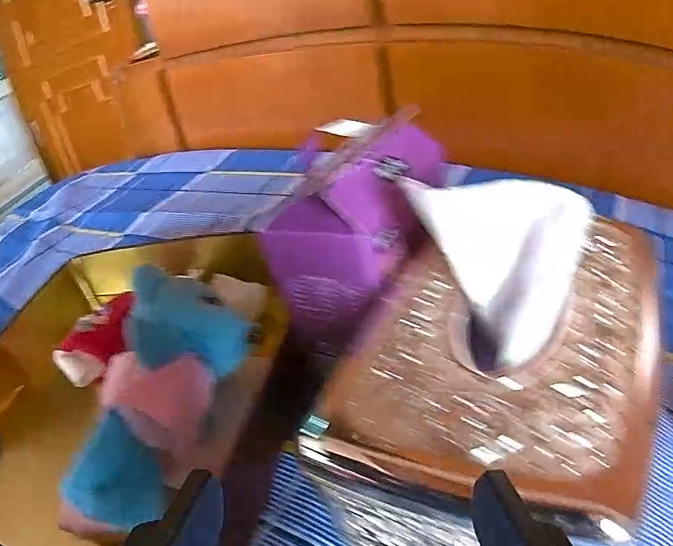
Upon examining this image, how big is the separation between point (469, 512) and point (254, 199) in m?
0.458

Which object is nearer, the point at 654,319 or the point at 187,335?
the point at 654,319

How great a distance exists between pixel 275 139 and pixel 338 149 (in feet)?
1.463

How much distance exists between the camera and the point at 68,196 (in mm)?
749

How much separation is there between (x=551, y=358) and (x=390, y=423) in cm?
5.8

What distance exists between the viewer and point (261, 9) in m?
0.546

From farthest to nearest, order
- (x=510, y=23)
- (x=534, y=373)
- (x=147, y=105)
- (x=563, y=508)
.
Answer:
(x=147, y=105)
(x=510, y=23)
(x=534, y=373)
(x=563, y=508)

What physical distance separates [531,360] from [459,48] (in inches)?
16.45

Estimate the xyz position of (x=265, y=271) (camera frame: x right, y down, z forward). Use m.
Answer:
(-0.057, -0.002, 0.387)

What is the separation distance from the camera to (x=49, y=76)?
144.1 centimetres

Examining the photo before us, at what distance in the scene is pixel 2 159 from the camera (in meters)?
2.907

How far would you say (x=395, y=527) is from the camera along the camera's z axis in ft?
0.486

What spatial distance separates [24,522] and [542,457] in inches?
12.64

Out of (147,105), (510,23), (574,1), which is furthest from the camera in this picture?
(147,105)

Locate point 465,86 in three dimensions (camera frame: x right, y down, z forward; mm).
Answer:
(136, -207, 482)

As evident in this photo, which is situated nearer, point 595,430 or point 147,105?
point 595,430

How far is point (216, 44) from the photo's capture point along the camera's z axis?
0.613 metres

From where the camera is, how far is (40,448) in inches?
11.66

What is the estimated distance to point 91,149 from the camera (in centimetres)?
157.8

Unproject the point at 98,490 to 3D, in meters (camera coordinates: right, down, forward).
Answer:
(-0.101, 0.087, 0.169)

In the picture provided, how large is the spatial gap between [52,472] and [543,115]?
546 mm

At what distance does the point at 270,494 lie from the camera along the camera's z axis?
23.1 cm

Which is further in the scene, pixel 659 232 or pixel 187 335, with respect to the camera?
pixel 659 232
